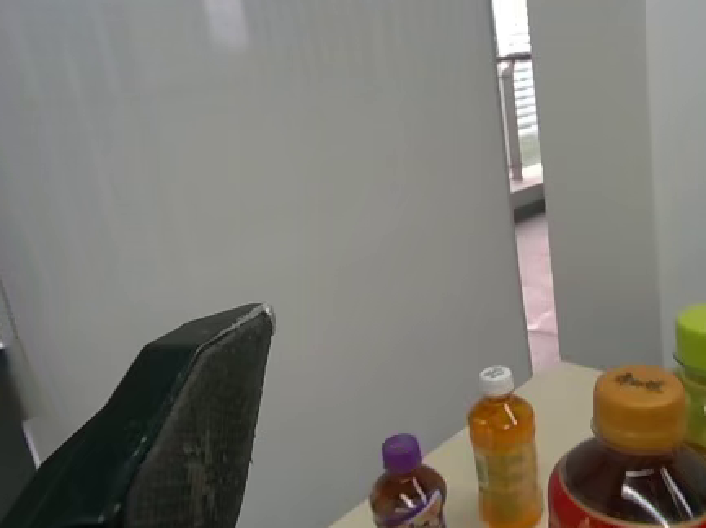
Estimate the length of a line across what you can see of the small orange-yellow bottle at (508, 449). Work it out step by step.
True span ≈ 5.1 cm
Edge pixels: (475, 453), (535, 447)
Span in the image = √((535 - 475)² + (453 - 447)²) = 60 px
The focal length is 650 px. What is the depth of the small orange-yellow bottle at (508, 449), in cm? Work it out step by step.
Depth = focal length × true span / span in the image = 650 × 5.1 / 60 = 55.2 cm
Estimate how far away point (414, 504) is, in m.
0.47
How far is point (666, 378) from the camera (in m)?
0.21
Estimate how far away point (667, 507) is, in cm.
19.6
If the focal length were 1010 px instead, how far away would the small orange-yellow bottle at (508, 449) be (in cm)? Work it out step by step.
Depth = focal length × true span / span in the image = 1010 × 5.1 / 60 = 85.8 cm
